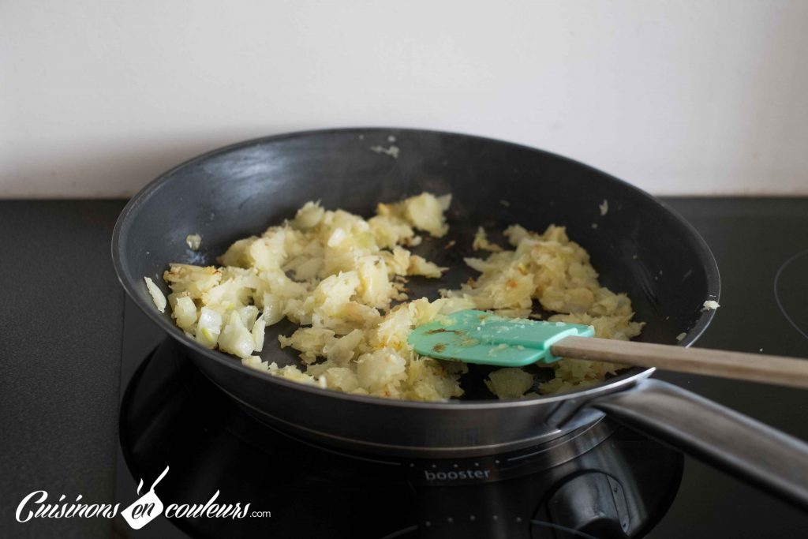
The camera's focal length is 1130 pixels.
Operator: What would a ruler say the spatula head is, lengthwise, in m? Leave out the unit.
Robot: 0.09
